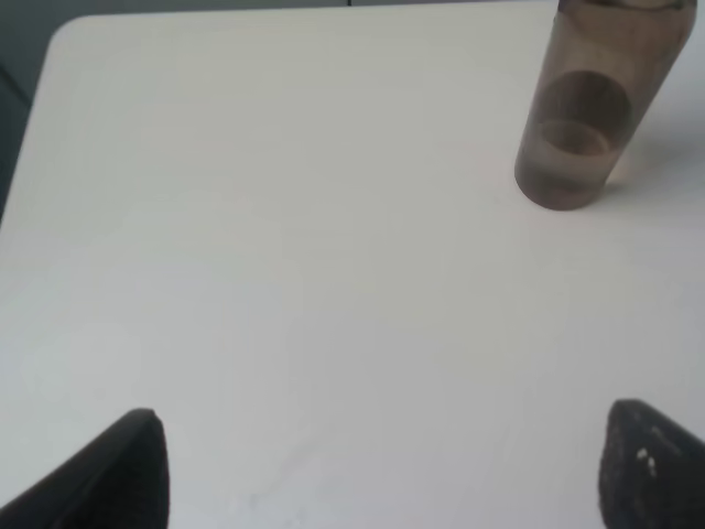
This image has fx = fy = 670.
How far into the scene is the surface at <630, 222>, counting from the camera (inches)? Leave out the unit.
18.4
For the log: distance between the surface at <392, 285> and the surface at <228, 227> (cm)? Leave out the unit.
12.7
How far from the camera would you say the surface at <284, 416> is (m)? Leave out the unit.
0.416
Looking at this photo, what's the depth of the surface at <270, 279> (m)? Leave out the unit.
0.461
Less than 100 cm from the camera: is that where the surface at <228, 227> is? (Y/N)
Y
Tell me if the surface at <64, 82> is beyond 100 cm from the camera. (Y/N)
N
